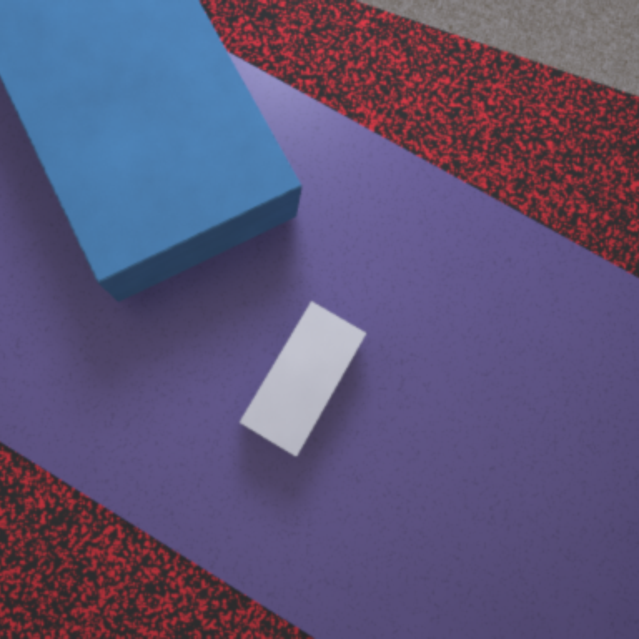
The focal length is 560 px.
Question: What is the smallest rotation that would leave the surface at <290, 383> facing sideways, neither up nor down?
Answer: approximately 90°

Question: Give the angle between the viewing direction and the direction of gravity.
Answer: approximately 13°

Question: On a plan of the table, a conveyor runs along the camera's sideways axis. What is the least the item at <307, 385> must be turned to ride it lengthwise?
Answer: approximately 60°

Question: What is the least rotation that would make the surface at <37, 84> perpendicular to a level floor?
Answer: approximately 90°

